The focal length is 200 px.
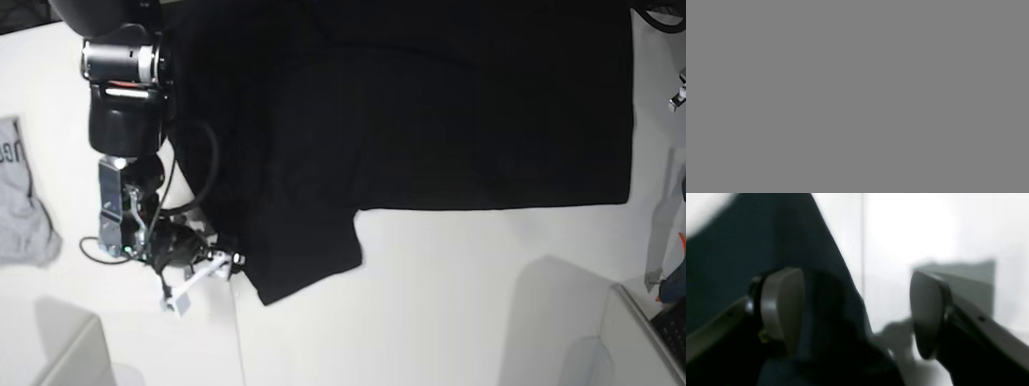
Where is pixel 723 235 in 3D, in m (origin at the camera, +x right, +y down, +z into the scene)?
(-0.117, -0.047, 0.178)

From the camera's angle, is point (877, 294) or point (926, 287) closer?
point (926, 287)

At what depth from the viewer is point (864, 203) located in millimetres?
134

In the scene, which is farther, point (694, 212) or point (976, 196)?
point (694, 212)

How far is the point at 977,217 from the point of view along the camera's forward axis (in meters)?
0.113

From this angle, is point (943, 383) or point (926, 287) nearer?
point (926, 287)

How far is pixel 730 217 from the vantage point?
176 millimetres

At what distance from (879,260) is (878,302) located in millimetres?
28

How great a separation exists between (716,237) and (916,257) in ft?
0.571

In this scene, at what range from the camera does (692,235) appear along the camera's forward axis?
0.646 ft

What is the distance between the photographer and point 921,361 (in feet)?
0.438

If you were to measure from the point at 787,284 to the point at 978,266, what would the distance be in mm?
103

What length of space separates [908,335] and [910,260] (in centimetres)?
5.0

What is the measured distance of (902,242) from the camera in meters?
0.129

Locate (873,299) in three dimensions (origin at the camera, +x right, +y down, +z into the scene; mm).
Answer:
(11, 7, 141)

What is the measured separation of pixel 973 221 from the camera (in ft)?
0.372

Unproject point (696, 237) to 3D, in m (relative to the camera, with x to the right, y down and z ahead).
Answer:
(-0.154, -0.049, 0.194)

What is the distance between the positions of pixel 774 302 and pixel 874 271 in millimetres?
77

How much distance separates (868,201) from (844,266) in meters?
0.045

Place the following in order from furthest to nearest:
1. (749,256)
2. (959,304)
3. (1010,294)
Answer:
(749,256)
(1010,294)
(959,304)

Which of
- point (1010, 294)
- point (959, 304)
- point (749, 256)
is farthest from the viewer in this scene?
point (749, 256)

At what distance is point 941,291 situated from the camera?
7.8 cm

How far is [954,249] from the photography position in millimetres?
119
